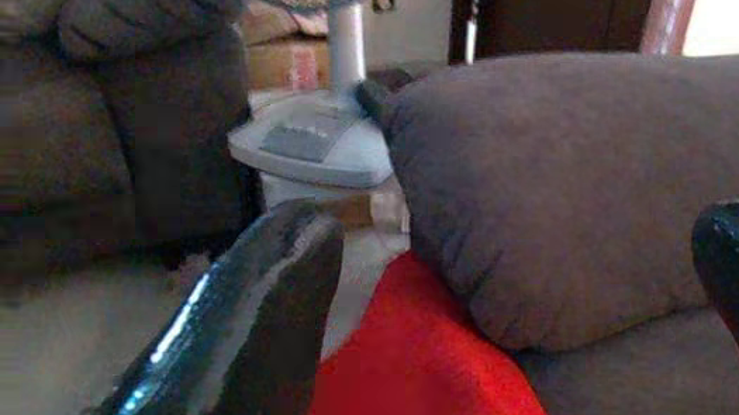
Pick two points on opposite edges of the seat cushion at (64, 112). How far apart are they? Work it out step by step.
Physical span ≈ 22.0 cm
Endpoints: (63, 61), (66, 203)
Span in pixels = √((66 - 63)² + (203 - 61)²) = 142 px
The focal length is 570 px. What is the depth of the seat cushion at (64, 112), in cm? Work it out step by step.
Distance from the camera = focal length · physical span / span in pixels = 570 · 22.0 / 142 = 88.3 cm
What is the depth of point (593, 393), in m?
0.372
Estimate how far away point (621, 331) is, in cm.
41.1
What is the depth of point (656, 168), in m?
0.417
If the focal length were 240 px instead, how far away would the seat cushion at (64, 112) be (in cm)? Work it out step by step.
Distance from the camera = focal length · physical span / span in pixels = 240 · 22.0 / 142 = 37.2 cm
